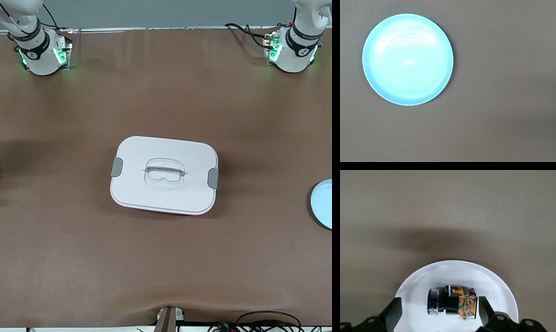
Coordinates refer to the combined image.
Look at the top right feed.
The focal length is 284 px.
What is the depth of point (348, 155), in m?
0.619
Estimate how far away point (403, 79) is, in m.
0.593
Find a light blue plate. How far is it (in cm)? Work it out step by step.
Position in the image: (408, 60)
Edge pixels: (375, 27), (440, 92)
Size in pixels = √((440 - 375)² + (92 - 27)²) = 92 px
Physical size ≈ 18.9 cm
Distance = focal length · physical size / size in pixels = 284 · 18.9 / 92 = 58.3 cm
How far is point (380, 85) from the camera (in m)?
0.592
